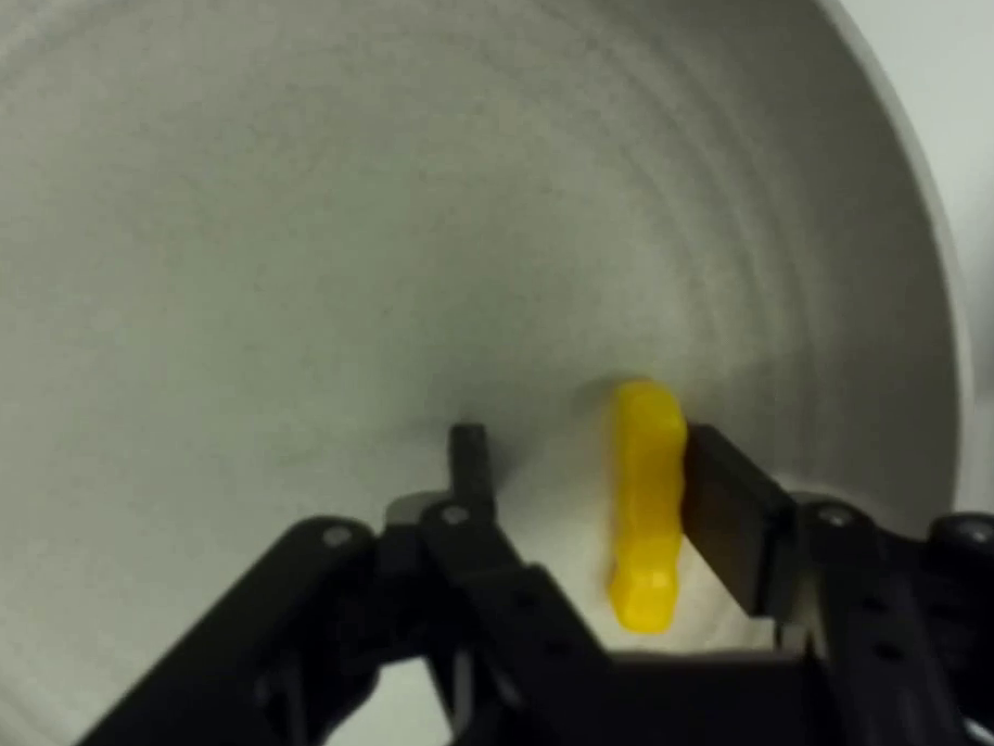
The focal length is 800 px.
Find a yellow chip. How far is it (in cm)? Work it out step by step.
Position in the image: (647, 504)
Opposite edges: (645, 633), (648, 380)
Apparent size = √((648 − 645)² + (633 − 380)²) = 253 px
Physical size ≈ 5.5 cm
Depth = focal length × physical size ÷ apparent size = 800 × 5.5 ÷ 253 = 17.4 cm
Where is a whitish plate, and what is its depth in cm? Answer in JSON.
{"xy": [221, 251], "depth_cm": 17.1}
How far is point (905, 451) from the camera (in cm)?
15.1
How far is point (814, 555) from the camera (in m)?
0.110
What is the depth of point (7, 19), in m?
0.158
